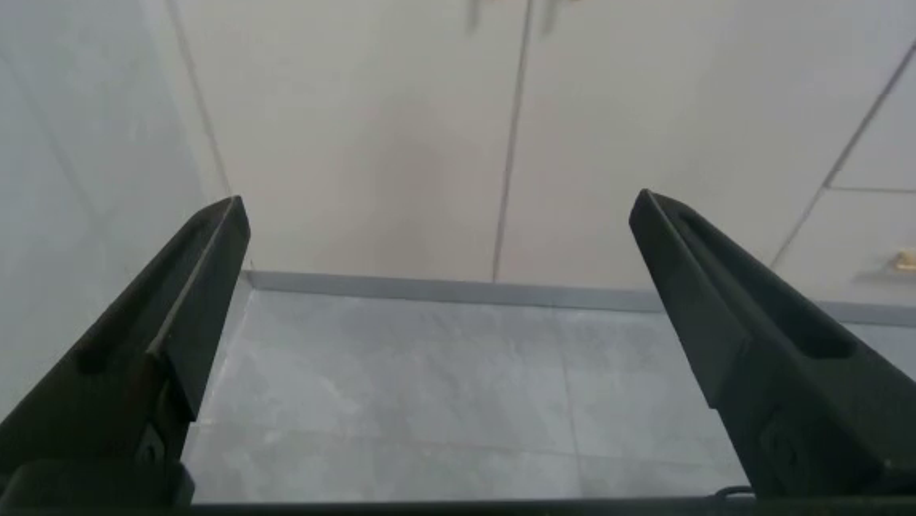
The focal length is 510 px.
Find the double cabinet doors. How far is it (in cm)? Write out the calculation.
Pixel: (535, 117)
Endpoints: (208, 115), (862, 115)
Span in the image = 862 - 208 = 654 px
Actual span ~ 81.2 cm
Distance = focal length * actual span / span in the image = 510 * 81.2 / 654 = 63.3 cm
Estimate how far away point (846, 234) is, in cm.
71.9
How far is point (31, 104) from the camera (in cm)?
44.2
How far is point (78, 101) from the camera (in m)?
0.500
